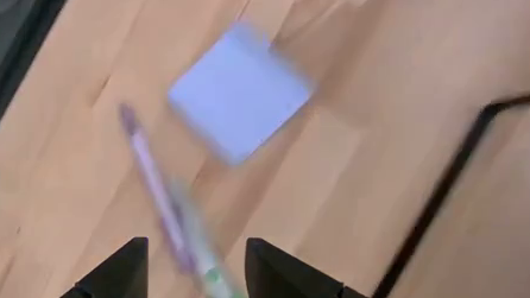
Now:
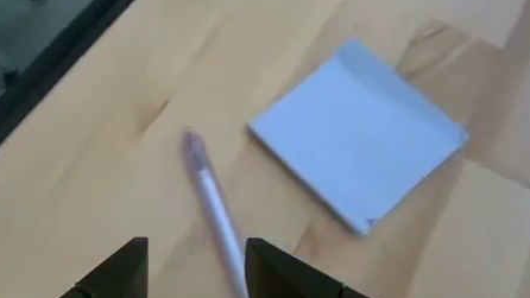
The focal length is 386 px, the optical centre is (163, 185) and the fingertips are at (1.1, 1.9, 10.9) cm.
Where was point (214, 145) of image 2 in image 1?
[142, 111]
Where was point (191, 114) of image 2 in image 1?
[125, 88]
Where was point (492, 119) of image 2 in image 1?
[341, 72]
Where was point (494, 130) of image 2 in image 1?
[341, 81]
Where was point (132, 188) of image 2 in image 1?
[90, 146]
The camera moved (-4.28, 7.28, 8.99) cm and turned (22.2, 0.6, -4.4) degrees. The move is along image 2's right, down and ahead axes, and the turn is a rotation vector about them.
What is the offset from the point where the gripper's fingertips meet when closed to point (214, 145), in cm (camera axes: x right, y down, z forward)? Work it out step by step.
Match in image 1: (142, 111)
Lens distortion: small
Corrected for the turn = (142, 111) rotated by (-22.2, -0.6, 4.4) degrees = (138, 261)
Disparity in y = 261 − 145 = 116 px
Pixels from centre = 261 − 185 = 76 px
Depth = (focal length × move down − pixels from centre × move ahead) / disparity = (386 × 7.28 − 76 × 8.99) / 116 = (2810.08 − 683.24) / 116 = 2126.84 / 116 = 18.3 cm
Right of the camera = (x − centre x) × depth / focal length = (214 − 163) × 18.3 / 386 = 2.4 cm
Down from the camera = (y − centre y) × depth / focal length = (145 − 185) × 18.3 / 386 = -1.9 cm
Offset = (right, down, depth) − fingertips = (2.4, -1.9, 18.3) − (1.1, 1.9, 10.9) = (1.3, -3.8, 7.4) cm
Would the fingertips close on that exact spot? no
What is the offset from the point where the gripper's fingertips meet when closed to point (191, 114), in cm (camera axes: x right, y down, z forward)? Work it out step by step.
Match in image 1: (125, 88)
Lens distortion: small
Corrected for the turn = (125, 88) rotated by (-22.2, -0.6, 4.4) degrees = (123, 237)
Disparity in y = 237 − 114 = 123 px
Pixels from centre = 237 − 185 = 52 px
Depth = (focal length × move down − pixels from centre × move ahead) / disparity = (386 × 7.28 − 52 × 8.99) / 123 = (2810.08 − 467.48) / 123 = 2342.6 / 123 = 19.0 cm
Right of the camera = (x − centre x) × depth / focal length = (191 − 163) × 19.0 / 386 = 1.4 cm
Down from the camera = (y − centre y) × depth / focal length = (114 − 185) × 19.0 / 386 = -3.5 cm
Offset = (right, down, depth) − fingertips = (1.4, -3.5, 19.0) − (1.1, 1.9, 10.9) = (0.3, -5.4, 8.1) cm
Would the fingertips close on that exact spot? no
